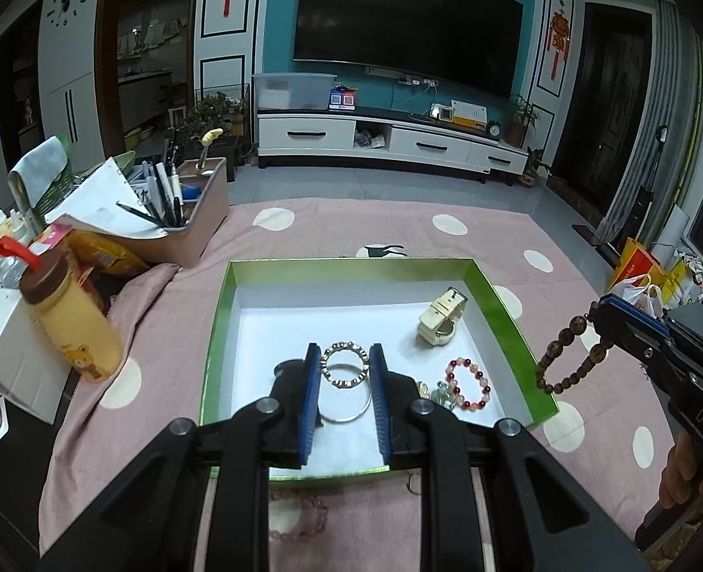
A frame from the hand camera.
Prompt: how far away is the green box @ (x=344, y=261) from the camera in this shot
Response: around 293 millimetres

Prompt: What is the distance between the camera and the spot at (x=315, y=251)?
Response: around 418 millimetres

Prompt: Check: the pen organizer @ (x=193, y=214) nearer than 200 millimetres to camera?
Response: nope

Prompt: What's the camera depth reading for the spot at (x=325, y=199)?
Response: around 511 millimetres

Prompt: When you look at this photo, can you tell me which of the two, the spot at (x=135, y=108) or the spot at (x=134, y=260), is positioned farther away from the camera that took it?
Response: the spot at (x=135, y=108)

